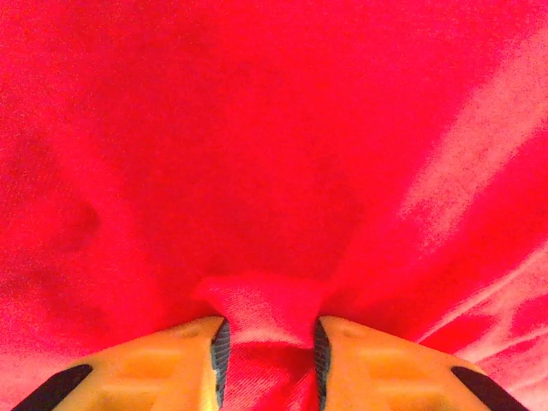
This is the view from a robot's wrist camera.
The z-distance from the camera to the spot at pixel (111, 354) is 68 millimeters.
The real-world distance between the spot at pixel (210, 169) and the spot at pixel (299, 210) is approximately 20 millimeters.
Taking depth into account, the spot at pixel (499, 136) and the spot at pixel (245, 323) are 71 millimeters apart.
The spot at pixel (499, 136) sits 66 millimeters from the camera.
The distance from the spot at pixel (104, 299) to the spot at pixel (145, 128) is 45 millimeters.
